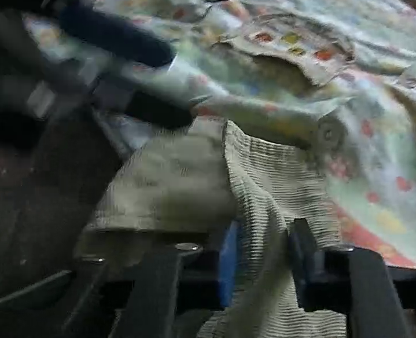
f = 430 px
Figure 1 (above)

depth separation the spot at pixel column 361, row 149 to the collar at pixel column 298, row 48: 8 cm
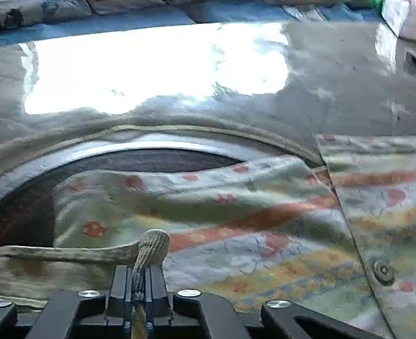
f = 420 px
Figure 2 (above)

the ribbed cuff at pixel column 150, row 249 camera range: 17 cm
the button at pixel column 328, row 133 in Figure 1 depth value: 21 cm
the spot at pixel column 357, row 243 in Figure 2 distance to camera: 22 cm
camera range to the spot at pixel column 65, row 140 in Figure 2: 28 cm
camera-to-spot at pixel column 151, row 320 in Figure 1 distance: 7 cm
